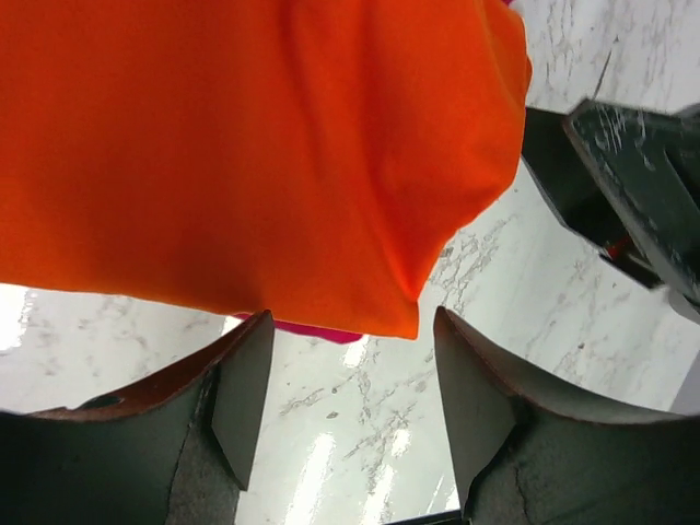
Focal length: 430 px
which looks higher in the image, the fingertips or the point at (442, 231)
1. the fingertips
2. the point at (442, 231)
2.
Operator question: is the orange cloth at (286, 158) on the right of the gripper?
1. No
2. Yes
1.
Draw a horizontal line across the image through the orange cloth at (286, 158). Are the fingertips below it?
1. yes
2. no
1.
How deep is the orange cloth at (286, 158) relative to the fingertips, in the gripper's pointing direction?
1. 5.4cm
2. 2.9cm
1.
